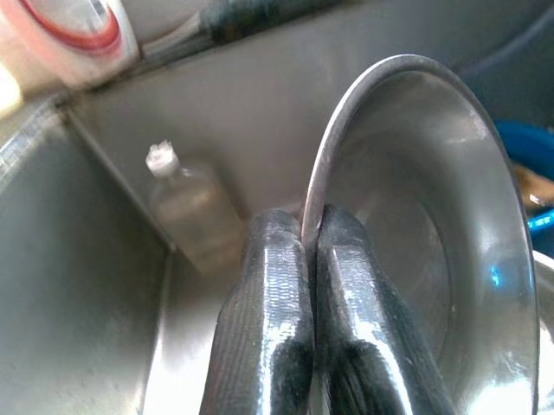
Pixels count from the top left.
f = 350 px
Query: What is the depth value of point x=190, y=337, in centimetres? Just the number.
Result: 35.6
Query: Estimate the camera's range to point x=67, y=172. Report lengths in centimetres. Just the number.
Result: 30.7
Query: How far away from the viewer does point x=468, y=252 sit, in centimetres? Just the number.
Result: 18.8
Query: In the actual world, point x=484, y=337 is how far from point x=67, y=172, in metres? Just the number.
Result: 0.338
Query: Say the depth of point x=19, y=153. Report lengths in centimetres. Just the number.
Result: 26.5
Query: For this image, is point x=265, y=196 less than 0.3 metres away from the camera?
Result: No.
